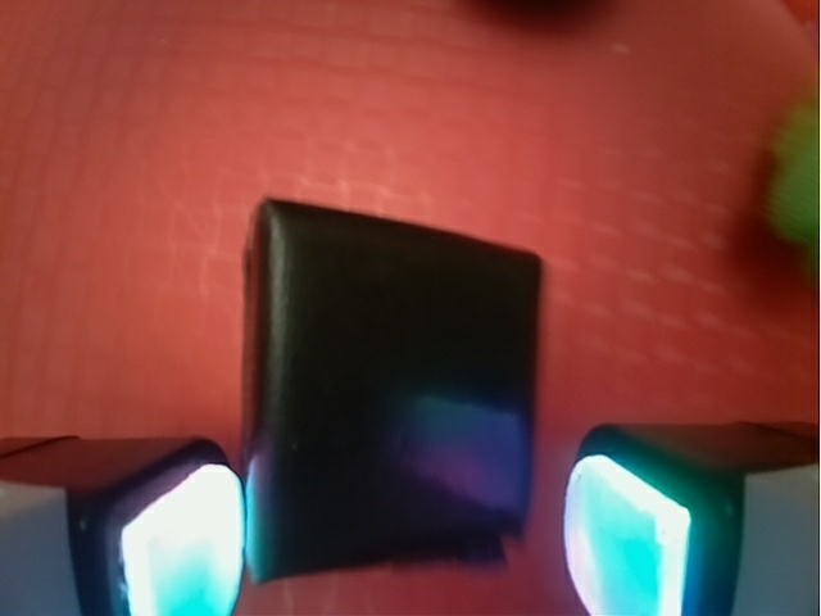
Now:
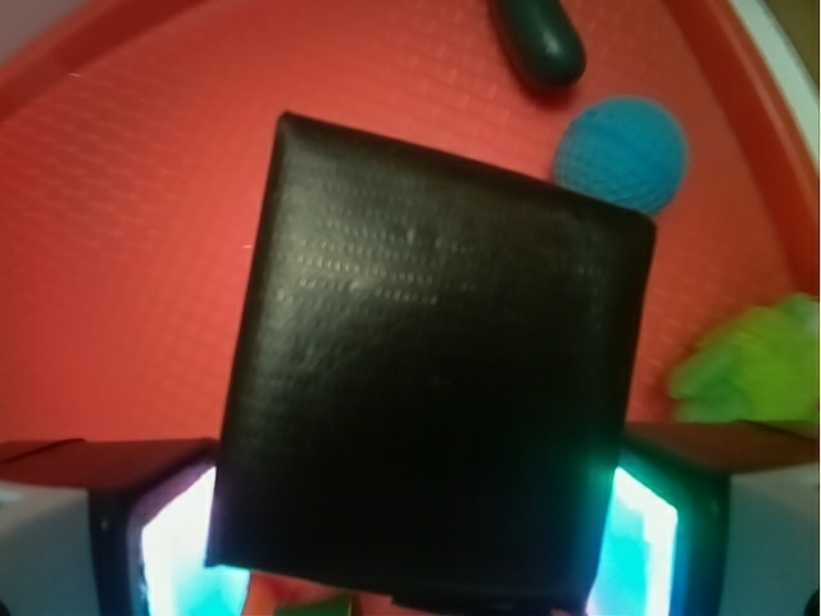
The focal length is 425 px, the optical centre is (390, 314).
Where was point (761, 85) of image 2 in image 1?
out of view
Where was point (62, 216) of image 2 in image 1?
out of view
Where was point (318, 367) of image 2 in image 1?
moved
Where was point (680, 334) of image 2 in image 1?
[746, 155]
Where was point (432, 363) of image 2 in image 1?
moved
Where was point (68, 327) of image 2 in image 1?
out of view
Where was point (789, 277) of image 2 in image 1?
out of view
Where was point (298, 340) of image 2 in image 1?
moved
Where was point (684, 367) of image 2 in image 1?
[797, 186]
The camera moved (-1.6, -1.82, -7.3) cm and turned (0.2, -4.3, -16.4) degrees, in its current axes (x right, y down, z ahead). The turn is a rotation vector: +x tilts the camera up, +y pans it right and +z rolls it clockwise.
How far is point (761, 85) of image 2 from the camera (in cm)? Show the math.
In image 1: out of view, so can't triangulate
Depth by eye: about 14.0 cm
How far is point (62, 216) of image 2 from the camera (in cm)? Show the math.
In image 1: out of view, so can't triangulate
Depth by eye: about 16.9 cm
